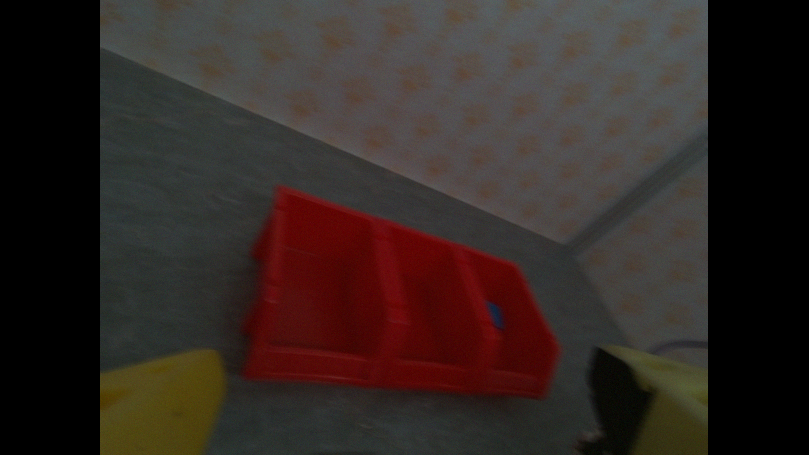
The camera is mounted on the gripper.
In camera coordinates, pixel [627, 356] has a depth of 81mm.
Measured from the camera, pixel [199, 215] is 398mm away.
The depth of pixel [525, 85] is 670mm.
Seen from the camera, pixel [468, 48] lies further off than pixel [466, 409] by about 187mm.
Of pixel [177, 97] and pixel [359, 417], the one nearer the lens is pixel [359, 417].
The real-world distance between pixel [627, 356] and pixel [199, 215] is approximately 414mm.
